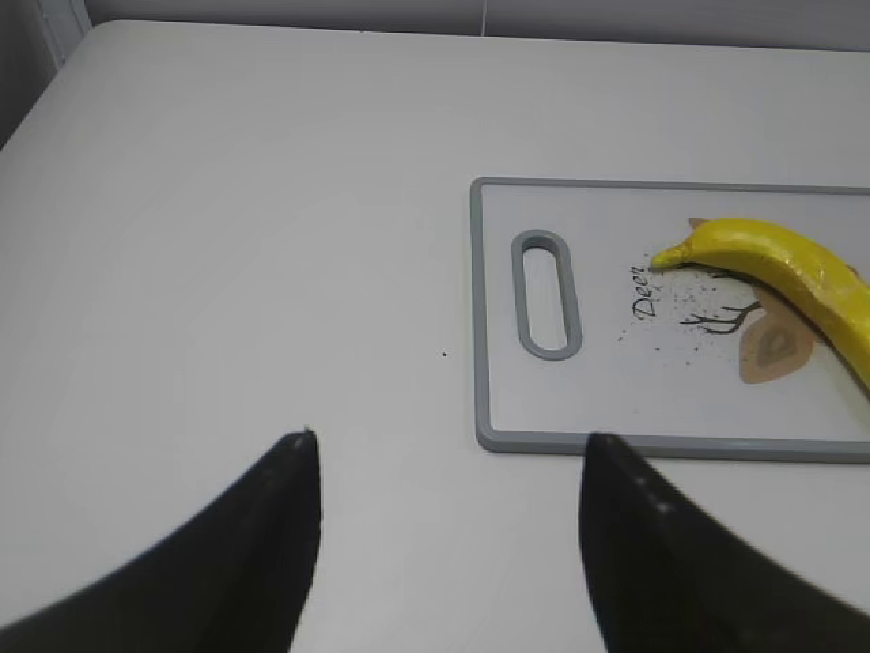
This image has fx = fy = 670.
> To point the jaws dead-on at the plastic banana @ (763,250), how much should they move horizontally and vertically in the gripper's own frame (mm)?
right 204 / down 46
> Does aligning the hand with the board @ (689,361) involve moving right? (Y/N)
Y
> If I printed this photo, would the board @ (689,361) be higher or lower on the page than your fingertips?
higher
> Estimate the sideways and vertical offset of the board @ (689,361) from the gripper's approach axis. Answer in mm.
right 149 / down 102
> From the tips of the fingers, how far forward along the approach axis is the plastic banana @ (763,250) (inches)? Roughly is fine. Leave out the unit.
12
